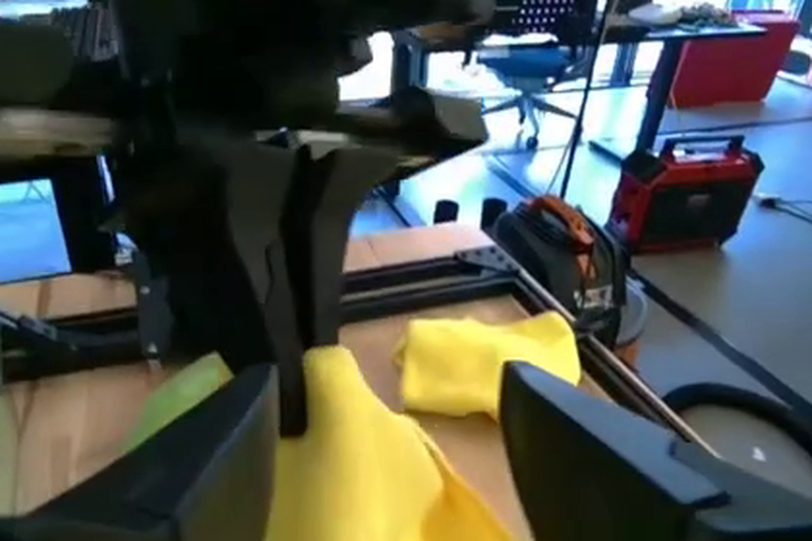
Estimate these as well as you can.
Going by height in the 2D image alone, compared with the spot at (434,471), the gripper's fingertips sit higher.
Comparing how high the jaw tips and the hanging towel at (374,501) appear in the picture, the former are higher.
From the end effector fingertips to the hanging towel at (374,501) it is 2.1 in.
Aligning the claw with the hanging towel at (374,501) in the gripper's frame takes 0.1 in to the left and 1.8 in down.
